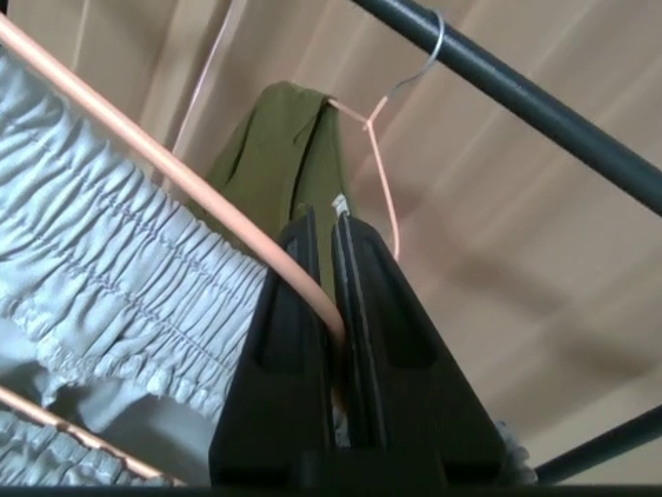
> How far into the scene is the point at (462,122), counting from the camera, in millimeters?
518 millimeters
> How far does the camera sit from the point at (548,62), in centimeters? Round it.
46 centimeters
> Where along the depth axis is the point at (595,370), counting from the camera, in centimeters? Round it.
65 centimeters
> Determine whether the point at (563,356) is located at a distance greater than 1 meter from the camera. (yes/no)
no
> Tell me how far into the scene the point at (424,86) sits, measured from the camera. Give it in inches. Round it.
20 inches
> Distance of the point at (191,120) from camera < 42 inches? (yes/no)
yes
